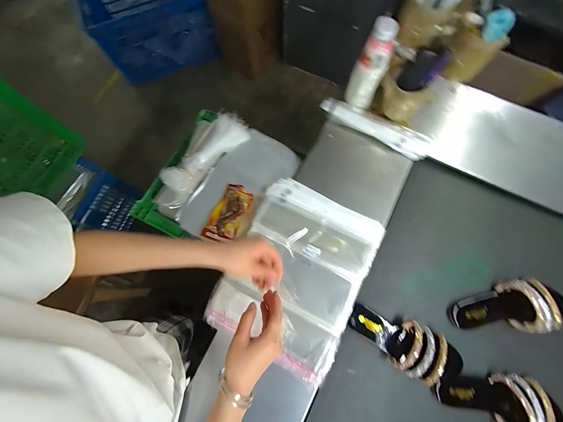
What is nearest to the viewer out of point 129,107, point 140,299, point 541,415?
point 541,415

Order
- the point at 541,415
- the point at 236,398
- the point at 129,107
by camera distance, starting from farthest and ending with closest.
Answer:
the point at 129,107 > the point at 541,415 > the point at 236,398

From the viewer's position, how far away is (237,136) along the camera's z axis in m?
0.68

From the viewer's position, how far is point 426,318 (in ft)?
1.87

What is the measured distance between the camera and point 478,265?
0.60 meters

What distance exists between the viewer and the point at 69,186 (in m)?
1.14

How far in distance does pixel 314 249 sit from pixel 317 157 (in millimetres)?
236

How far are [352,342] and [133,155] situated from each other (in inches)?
64.19

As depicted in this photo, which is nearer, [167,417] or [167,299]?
[167,417]

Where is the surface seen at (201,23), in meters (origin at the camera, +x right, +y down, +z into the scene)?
(-0.451, -1.055, 1.422)

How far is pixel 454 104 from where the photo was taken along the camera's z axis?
0.71 metres

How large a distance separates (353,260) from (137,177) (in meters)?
1.54

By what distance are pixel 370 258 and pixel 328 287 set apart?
0.11 m

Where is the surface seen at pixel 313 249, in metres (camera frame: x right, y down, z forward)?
(0.072, 0.086, 0.563)

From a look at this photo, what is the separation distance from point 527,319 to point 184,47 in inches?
75.40

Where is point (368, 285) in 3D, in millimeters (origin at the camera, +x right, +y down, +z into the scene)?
(202, 173, 586)

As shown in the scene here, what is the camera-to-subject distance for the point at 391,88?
1.899 ft

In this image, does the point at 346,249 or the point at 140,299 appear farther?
the point at 140,299

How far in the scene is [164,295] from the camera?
1.09 metres

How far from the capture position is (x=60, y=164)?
1.02 metres

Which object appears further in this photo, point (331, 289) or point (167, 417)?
point (331, 289)

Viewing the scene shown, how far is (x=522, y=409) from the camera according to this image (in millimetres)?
492

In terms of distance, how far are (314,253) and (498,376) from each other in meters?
0.46
